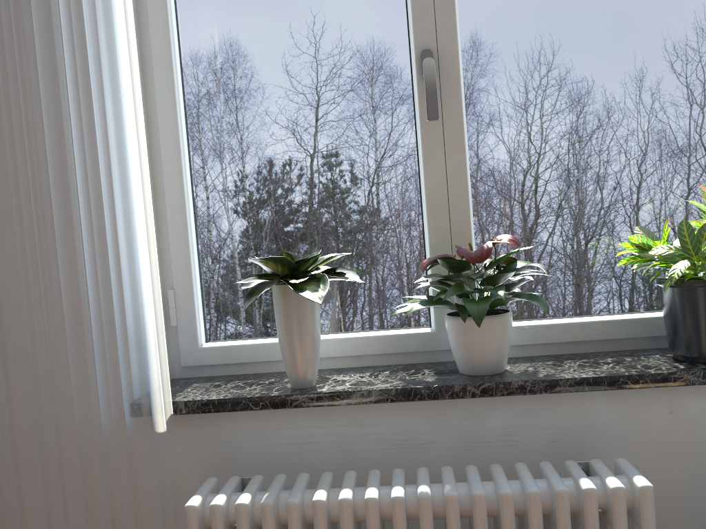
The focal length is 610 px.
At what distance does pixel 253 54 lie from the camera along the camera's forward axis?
158cm

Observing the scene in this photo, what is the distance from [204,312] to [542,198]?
3.04ft

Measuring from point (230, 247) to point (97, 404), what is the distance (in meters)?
0.51

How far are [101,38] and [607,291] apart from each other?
1.31 meters

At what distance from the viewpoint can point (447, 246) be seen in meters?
1.53

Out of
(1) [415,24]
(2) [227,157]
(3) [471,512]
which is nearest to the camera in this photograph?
(3) [471,512]

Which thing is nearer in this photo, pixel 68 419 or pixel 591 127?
pixel 68 419

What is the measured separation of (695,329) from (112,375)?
125cm

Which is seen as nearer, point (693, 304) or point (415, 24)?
point (693, 304)

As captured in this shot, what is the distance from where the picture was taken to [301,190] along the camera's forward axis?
159cm

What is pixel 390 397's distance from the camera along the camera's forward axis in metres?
1.31

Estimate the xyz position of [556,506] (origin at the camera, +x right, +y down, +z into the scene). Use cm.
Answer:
(37, 42, 110)

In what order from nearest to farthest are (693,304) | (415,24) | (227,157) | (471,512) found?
(471,512) → (693,304) → (415,24) → (227,157)

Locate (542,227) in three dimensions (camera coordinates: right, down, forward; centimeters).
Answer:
(48, -12, 154)

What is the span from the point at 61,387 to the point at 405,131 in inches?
39.6

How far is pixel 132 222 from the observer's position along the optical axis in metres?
1.31

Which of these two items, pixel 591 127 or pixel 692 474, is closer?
pixel 692 474

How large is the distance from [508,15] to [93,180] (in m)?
1.06

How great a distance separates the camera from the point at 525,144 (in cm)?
154

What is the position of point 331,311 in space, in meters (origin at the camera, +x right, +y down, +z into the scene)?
(-0.06, 0.10, 1.60)

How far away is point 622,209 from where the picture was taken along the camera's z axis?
152 cm

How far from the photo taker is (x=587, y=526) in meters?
1.10

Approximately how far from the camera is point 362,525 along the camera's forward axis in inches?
53.6
